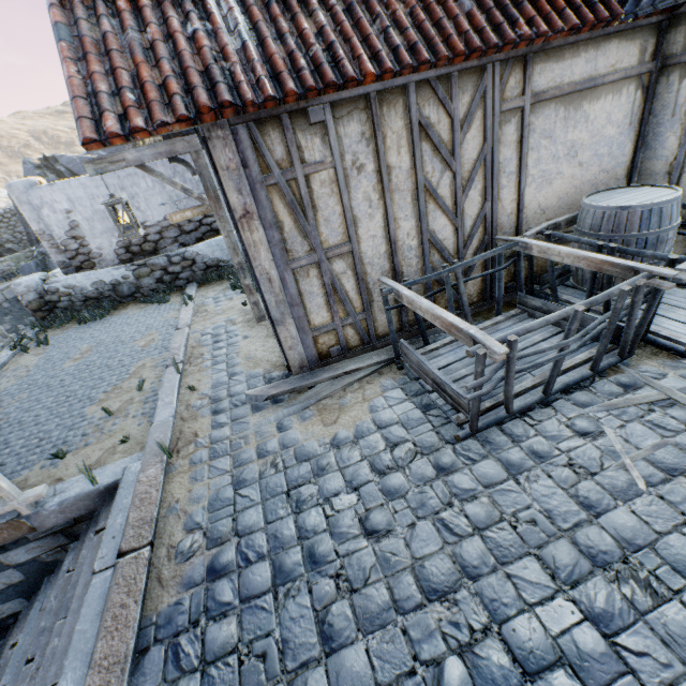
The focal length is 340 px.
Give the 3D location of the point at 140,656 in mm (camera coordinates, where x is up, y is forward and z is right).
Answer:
(-2083, 2279, -1343)

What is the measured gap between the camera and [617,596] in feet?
6.61

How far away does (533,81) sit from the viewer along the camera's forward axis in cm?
374

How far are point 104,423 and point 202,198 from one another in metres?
3.49

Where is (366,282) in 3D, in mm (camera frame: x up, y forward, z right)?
(741, 4199, 282)

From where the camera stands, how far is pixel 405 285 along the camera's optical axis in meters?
3.82

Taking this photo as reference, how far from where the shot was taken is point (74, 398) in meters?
5.41

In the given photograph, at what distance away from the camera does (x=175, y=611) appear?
2.47 meters

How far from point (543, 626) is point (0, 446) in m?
6.49

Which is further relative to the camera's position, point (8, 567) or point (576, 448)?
point (8, 567)

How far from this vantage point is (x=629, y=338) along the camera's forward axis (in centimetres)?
325

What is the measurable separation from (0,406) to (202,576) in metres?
5.60

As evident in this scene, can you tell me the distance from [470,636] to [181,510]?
8.32 ft

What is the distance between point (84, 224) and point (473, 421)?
10124 mm

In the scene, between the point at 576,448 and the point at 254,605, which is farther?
the point at 576,448

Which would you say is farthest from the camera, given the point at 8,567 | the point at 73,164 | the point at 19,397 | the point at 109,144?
the point at 73,164

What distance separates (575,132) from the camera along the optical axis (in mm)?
4156

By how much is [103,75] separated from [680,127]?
6.22m

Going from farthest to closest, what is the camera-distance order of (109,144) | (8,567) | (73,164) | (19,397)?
(73,164)
(19,397)
(8,567)
(109,144)

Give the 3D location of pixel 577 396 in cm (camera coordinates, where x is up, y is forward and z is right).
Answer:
(-51, 331, 226)

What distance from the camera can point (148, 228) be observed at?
8.84 meters

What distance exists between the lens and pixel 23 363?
280 inches
